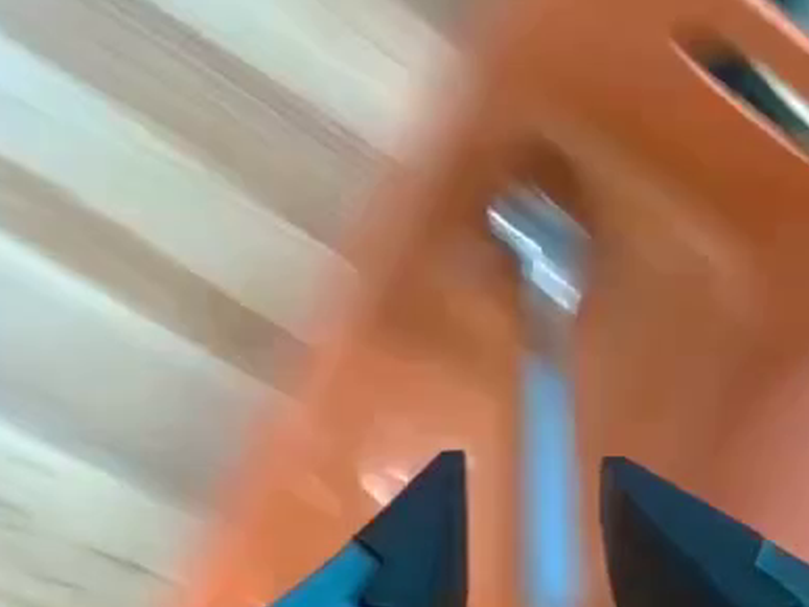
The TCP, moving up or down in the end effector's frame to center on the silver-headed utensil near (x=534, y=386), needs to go 1.1 inches down.
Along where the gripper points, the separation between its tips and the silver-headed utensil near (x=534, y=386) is 4.2 inches.
